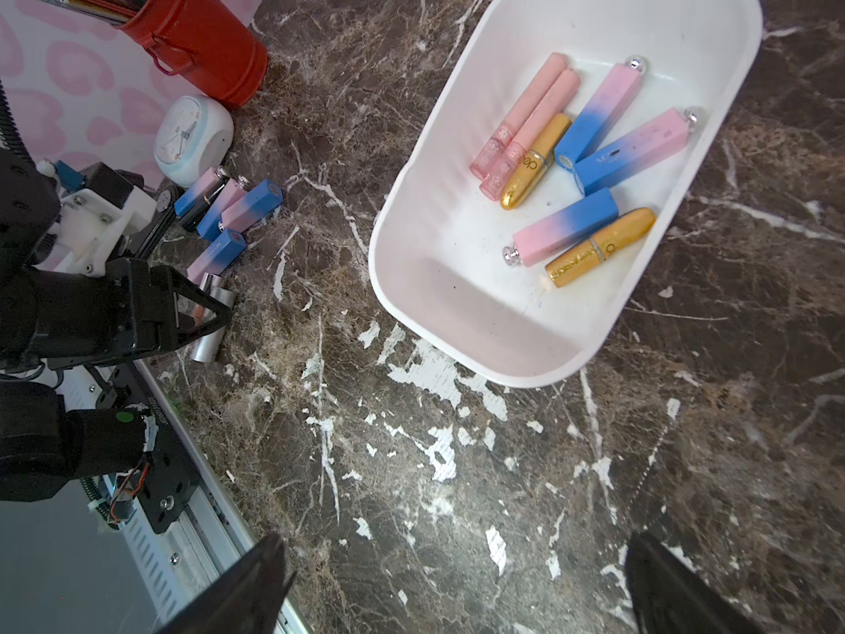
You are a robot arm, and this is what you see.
(1) State the lateral offset of the storage box at pixel (523, 331) with respect to the gripper tips.
(A) left by 49 millimetres
(B) right by 49 millimetres
Solution: B
(2) How much more must the gripper move forward for its fingers to be level with the storage box at pixel (523, 331)?
(A) 59 millimetres
(B) 167 millimetres
(C) 99 millimetres
(D) 281 millimetres
Solution: B
